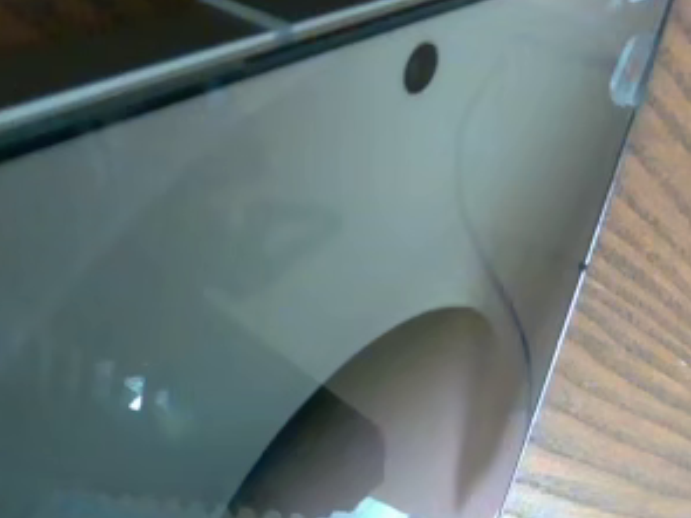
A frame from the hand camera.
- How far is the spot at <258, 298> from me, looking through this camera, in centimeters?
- 7.1 cm
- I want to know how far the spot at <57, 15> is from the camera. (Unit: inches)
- 2.3 in
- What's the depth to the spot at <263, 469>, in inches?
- 3.3 in
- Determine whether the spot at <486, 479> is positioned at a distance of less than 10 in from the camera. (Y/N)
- Y
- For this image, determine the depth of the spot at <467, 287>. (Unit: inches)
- 3.7 in
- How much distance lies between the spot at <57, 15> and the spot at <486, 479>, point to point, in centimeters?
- 10.1 cm
